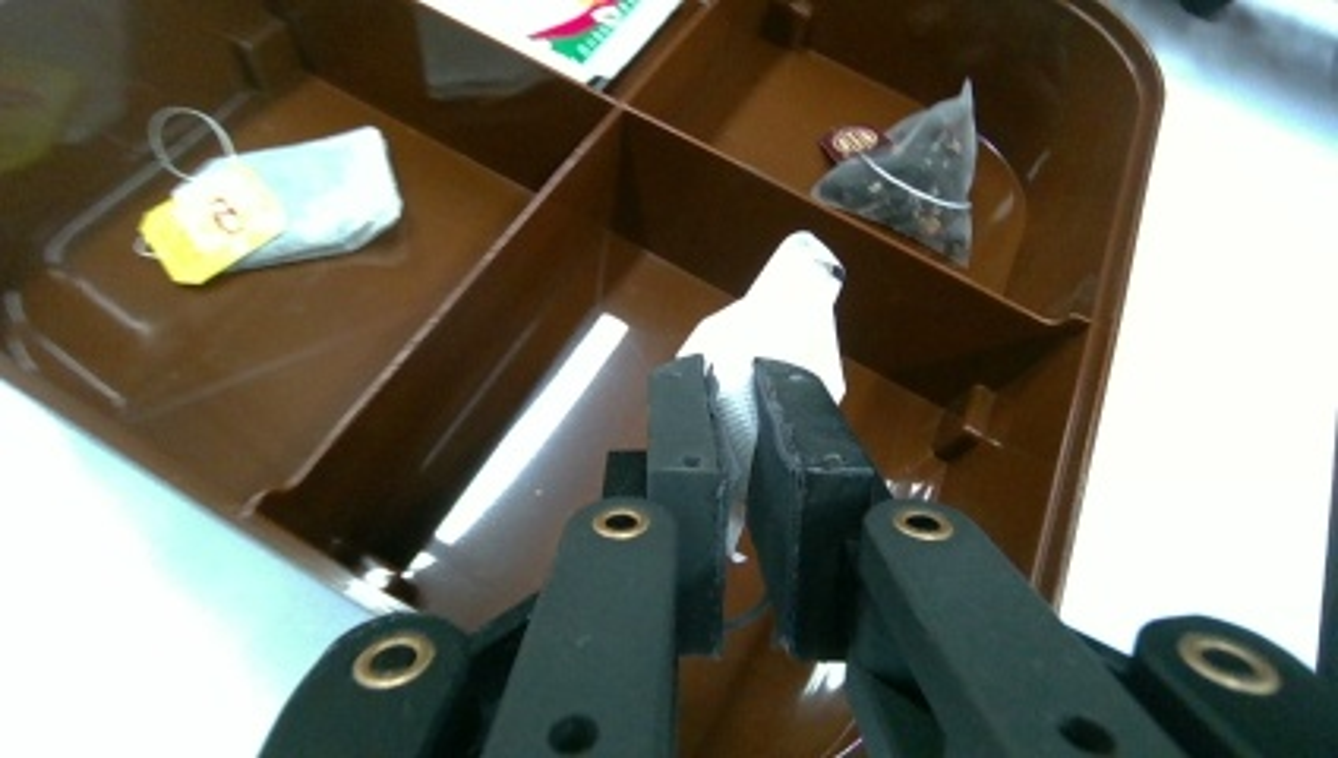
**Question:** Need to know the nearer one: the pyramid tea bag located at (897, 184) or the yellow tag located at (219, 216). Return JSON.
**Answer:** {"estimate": "yellow tag"}

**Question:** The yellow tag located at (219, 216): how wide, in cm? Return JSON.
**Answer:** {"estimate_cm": 3.2}

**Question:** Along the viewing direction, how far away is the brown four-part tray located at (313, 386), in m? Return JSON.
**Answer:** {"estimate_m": 0.178}

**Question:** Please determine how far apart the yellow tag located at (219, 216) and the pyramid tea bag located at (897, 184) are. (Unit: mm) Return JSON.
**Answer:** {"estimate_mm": 198}

